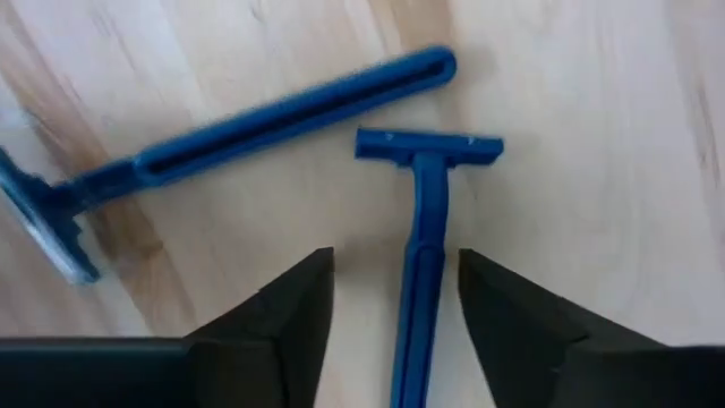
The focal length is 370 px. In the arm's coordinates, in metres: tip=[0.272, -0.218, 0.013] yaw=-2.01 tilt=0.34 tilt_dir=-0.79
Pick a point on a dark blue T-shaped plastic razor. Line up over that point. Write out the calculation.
Dark blue T-shaped plastic razor: at (49, 204)
Where the gripper would land: (399, 272)
Offset right in the image: about -0.090 m
Offset up in the image: about 0.021 m
Image right, in the arm's axes = (cos(yaw), sin(yaw)) = (cos(-2.01), sin(-2.01)) = (-0.425, -0.905)
Image up, in the arm's axes = (-sin(yaw), cos(yaw)) = (0.905, -0.425)
Move = offset right * image right + offset up * image up = -0.090 * (-0.425, -0.905) + 0.021 * (0.905, -0.425) = (0.057, 0.073) m
Target = tip + move = (0.272, -0.218) + (0.057, 0.073) = (0.329, -0.145) m
Length of the move = sqrt(0.057^2 + 0.073^2) = 0.093 m
Already lined up (within 0.02 m)? 0.093 >= 0.02, so no
